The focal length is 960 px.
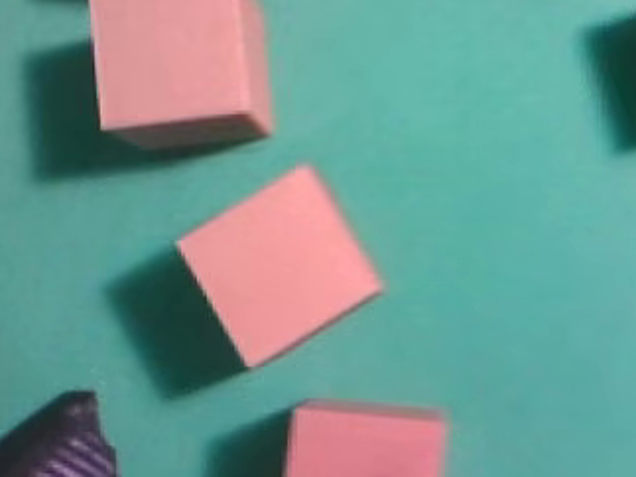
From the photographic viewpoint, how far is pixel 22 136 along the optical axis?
0.780 feet

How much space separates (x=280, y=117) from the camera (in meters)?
0.232

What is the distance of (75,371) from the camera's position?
23.4 centimetres

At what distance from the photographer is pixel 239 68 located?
20.1cm

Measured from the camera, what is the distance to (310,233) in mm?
199

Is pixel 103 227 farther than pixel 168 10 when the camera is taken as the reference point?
Yes

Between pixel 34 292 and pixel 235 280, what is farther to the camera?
pixel 34 292

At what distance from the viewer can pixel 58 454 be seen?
0.352 feet

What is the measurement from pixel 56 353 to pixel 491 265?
0.337 ft

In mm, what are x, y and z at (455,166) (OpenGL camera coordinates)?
(33, 17, -226)

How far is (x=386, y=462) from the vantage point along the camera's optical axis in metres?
0.197

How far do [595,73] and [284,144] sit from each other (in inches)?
3.00

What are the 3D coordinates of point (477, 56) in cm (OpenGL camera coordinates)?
(3.8, 4.4, -22.7)

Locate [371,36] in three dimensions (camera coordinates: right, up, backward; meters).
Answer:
(0.013, 0.049, -0.230)

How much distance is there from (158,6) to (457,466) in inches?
4.78

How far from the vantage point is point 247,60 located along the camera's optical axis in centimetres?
20.5

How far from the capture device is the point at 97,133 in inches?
9.29

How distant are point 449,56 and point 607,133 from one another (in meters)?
0.042

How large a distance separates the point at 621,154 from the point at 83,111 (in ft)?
0.420

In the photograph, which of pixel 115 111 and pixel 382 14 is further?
pixel 382 14

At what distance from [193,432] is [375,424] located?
2.04 inches
